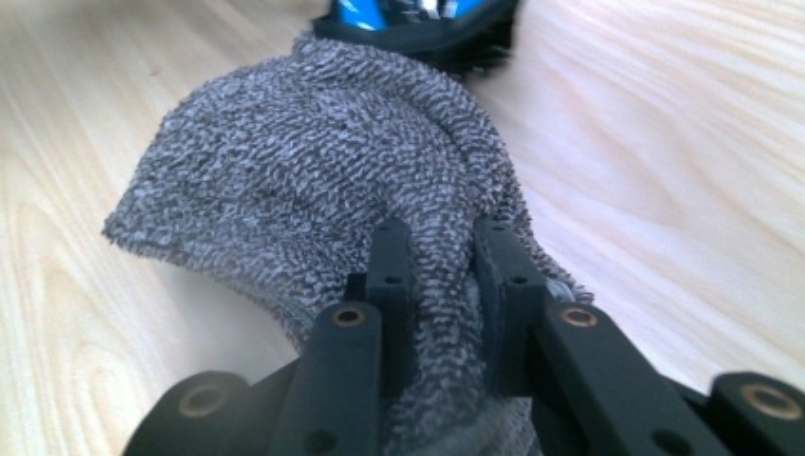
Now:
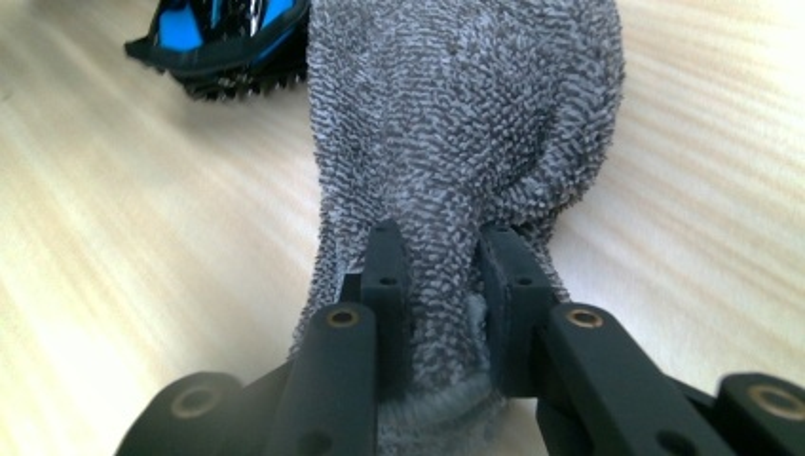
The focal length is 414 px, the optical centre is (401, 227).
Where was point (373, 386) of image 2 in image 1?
on the gripper
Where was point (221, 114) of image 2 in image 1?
hidden
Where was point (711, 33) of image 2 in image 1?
out of view
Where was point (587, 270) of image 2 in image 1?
out of view
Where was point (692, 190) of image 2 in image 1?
out of view
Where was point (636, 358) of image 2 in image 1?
on the gripper
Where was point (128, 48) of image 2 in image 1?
[316, 26]
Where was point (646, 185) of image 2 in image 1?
out of view
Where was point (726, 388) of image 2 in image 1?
on the gripper
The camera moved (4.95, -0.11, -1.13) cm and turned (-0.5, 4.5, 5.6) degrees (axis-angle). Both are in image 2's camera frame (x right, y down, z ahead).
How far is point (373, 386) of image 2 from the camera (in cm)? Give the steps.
Match in image 1: it moves with the camera, so can't triangulate
Estimated depth ≈ 5.3 cm
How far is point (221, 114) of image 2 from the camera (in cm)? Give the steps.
Match in image 1: hidden, so can't triangulate
Estimated depth ≈ 16.7 cm
